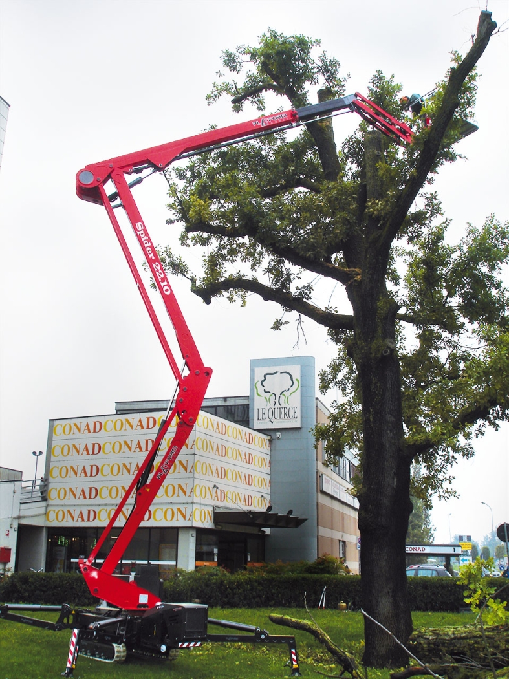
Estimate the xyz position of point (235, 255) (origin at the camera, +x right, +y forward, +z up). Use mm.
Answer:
(-506, 17453, 2185)

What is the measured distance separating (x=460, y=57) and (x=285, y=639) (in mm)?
10447

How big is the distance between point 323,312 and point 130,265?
4.79 m

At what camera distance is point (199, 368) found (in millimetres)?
13055

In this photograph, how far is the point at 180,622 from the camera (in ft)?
36.0

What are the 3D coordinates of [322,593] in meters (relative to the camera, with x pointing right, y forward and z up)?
(2.28, 22.47, -8.53)

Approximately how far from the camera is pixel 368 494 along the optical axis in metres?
13.5

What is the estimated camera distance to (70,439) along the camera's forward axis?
83.3ft

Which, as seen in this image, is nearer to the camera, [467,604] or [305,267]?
[305,267]

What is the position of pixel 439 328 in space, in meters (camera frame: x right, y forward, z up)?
(4.19, 15.17, 0.26)

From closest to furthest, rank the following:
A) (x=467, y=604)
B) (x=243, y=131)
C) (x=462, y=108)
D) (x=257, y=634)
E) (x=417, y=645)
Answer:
(x=417, y=645), (x=257, y=634), (x=462, y=108), (x=243, y=131), (x=467, y=604)

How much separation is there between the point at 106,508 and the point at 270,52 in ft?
53.3

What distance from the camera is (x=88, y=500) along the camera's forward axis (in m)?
24.5

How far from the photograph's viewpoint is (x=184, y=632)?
35.8 ft

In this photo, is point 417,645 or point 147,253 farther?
point 147,253

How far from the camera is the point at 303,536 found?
99.3ft

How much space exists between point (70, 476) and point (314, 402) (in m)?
11.9

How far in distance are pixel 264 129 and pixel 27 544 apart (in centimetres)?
1800

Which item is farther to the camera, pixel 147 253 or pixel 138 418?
pixel 138 418

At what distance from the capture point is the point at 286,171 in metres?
17.6

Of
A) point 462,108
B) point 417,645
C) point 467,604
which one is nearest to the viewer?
point 417,645

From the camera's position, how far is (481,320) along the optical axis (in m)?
15.8

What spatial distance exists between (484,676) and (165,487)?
18.8m
